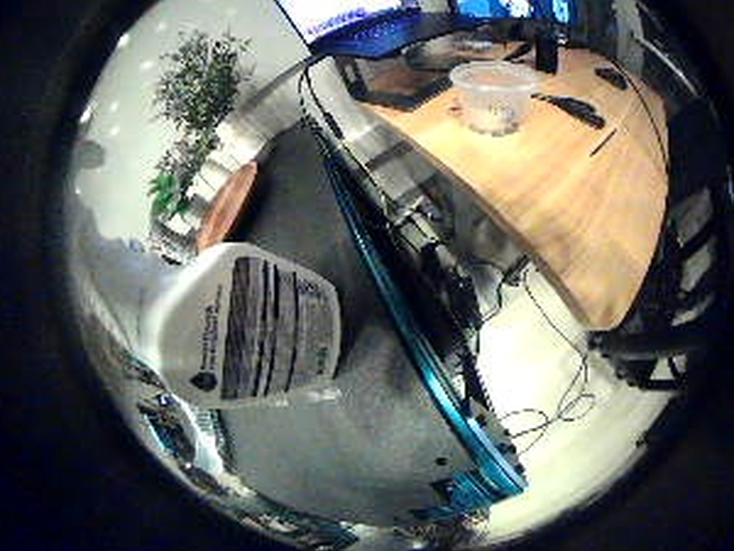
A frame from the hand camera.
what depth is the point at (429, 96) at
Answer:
226 mm.
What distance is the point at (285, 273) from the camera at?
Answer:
138 mm.
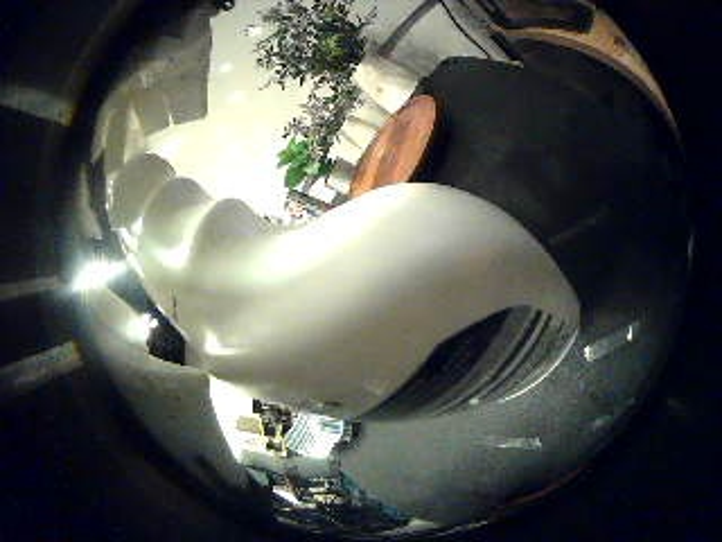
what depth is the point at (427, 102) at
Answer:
223 mm.
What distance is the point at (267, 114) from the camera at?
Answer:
497 mm.
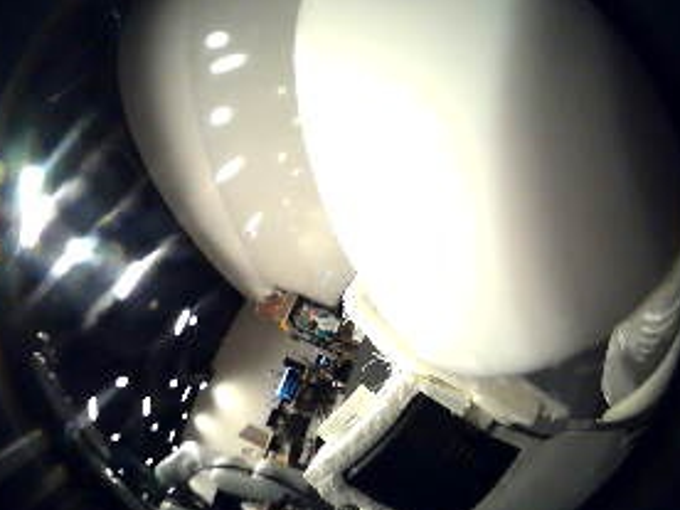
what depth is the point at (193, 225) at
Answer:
2663 mm.
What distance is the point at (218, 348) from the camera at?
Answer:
4358 mm.
